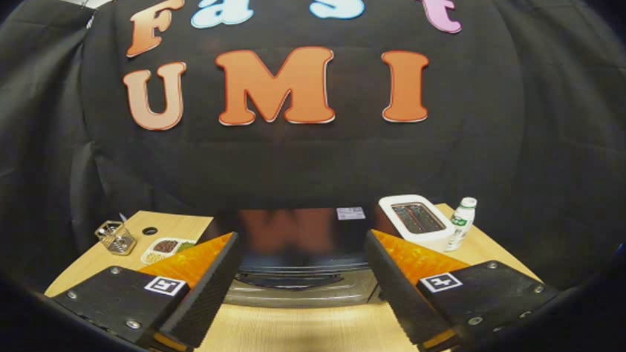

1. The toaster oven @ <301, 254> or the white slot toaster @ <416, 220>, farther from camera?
white slot toaster
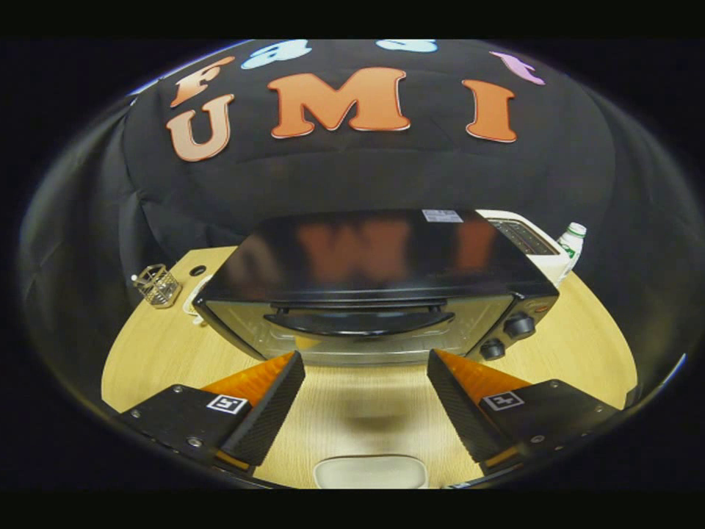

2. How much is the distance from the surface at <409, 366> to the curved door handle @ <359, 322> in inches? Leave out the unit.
7.6
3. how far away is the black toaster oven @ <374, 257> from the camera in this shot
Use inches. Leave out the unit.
9.9
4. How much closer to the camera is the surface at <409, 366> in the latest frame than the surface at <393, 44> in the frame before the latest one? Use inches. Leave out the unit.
11.6
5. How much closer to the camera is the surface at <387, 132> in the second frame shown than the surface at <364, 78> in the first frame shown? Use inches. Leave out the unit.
5.6
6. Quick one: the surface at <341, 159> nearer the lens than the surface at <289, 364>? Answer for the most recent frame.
No
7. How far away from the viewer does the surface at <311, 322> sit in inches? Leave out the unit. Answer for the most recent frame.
7.6
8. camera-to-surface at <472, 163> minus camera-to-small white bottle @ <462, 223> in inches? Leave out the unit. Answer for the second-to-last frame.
10.5
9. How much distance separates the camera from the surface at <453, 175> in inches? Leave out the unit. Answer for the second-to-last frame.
32.1
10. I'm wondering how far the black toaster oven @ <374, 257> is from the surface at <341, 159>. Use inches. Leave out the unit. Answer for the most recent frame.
18.5
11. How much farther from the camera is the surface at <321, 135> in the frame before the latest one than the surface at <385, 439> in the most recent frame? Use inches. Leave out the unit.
20.6
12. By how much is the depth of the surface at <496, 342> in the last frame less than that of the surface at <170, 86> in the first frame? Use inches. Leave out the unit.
16.5
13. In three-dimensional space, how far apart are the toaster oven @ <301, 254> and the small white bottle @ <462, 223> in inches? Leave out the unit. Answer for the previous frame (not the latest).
16.6
